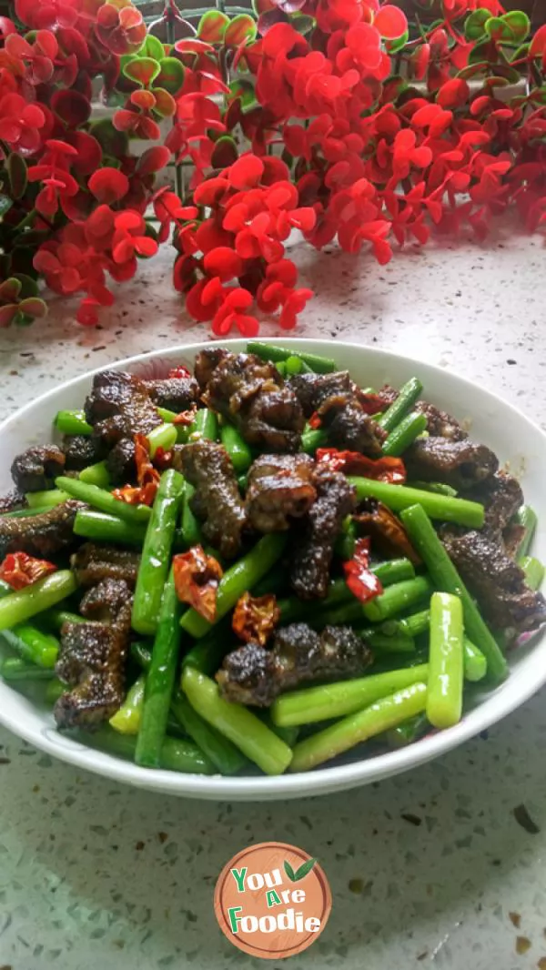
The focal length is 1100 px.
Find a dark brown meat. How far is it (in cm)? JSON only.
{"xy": [292, 663], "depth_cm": 34.2}
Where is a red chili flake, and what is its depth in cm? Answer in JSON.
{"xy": [363, 465], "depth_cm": 40.9}
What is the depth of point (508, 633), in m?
0.37
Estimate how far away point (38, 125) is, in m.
0.53
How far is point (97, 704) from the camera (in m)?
0.34
